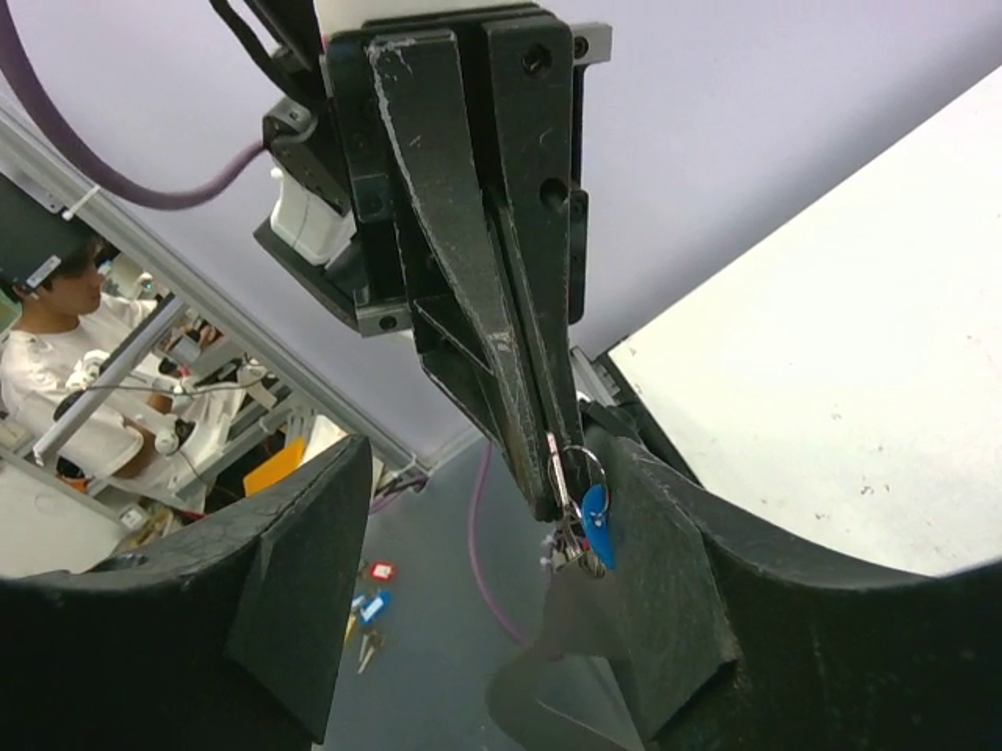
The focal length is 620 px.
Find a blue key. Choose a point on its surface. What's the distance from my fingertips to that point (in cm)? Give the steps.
Where the fingertips would meet: pixel (485, 451), depth: about 14.9 cm
Blue key: pixel (592, 504), depth: about 14.3 cm
Forward = object depth - fingertip depth = 14.3 - 14.9 = -0.6 cm
Right of the fingertips: about 2.5 cm
Down from the fingertips: about 1.2 cm
Total distance = sqrt(forward^2 + right^2 + down^2) = sqrt((-0.6)^2 + 2.5^2 + 1.2^2) = 2.8 cm
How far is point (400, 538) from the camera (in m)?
0.840
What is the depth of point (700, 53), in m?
0.696
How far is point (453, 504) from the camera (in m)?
0.819
